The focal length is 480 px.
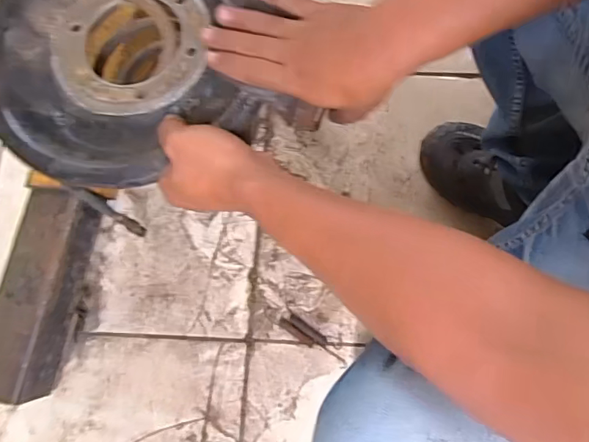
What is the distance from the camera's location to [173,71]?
42.8 centimetres

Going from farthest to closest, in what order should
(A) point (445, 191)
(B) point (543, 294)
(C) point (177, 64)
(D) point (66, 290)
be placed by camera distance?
(A) point (445, 191)
(D) point (66, 290)
(C) point (177, 64)
(B) point (543, 294)

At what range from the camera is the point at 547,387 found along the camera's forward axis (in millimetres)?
199

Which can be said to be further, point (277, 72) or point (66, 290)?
point (66, 290)

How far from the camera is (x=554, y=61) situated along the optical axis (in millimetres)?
385

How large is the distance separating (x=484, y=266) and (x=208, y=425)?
54.0 cm

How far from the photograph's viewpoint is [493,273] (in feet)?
0.80

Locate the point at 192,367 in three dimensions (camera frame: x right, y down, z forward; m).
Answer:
(-0.135, 0.197, 0.690)

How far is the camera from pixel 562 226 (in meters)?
0.33

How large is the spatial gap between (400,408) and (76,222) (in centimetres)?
45.1

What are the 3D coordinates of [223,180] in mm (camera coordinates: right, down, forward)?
(-49, -30, 350)

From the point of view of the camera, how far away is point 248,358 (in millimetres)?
685

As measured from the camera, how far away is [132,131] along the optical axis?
1.422 feet

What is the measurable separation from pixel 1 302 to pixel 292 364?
0.35m

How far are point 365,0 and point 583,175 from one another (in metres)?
0.53

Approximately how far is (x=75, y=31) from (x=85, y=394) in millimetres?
483

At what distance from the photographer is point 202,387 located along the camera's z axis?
2.250ft

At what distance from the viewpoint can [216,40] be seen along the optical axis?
1.311ft

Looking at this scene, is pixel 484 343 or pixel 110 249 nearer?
pixel 484 343

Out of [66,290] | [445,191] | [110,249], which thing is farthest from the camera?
[110,249]

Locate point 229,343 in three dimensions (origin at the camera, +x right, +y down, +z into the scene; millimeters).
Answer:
(-86, 166, 690)

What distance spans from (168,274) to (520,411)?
57.7cm
